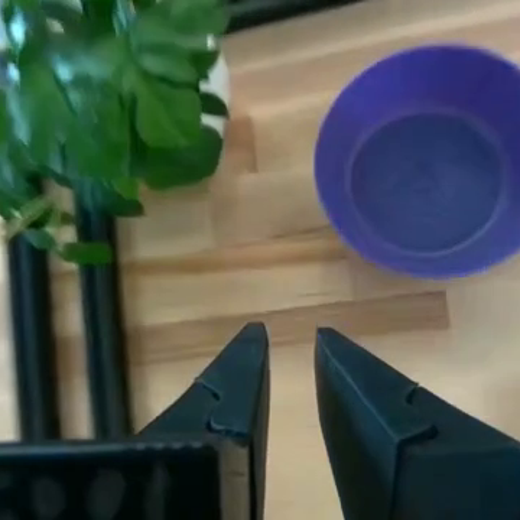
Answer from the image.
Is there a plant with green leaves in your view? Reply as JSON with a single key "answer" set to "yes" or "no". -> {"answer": "yes"}
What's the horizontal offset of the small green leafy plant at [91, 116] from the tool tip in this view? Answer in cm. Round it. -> left: 7
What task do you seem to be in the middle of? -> You seem to be reaching over a wooden surface with nothing in your grip, perhaps to pick up or place something near the bowl, though the exact task isn't clear.
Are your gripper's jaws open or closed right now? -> Your gripper's jaws are open, with a gap between them.
